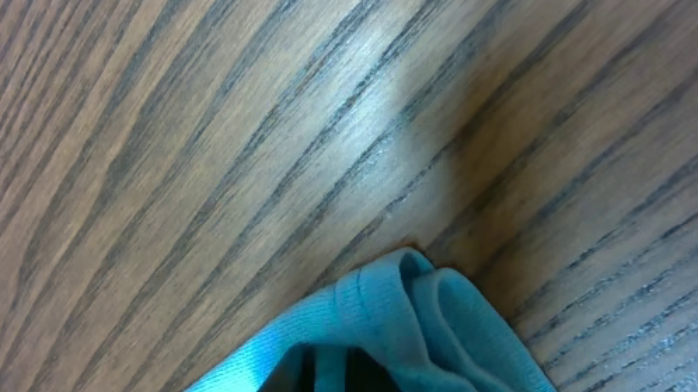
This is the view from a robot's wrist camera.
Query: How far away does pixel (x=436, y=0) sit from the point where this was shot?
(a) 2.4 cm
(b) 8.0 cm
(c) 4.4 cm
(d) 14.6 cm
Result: b
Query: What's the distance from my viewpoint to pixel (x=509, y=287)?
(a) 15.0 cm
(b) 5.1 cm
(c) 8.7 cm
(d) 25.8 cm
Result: c
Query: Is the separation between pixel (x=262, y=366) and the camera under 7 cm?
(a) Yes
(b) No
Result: b
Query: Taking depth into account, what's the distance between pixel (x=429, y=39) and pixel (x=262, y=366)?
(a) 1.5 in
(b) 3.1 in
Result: b
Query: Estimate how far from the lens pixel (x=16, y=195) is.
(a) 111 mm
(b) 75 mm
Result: a
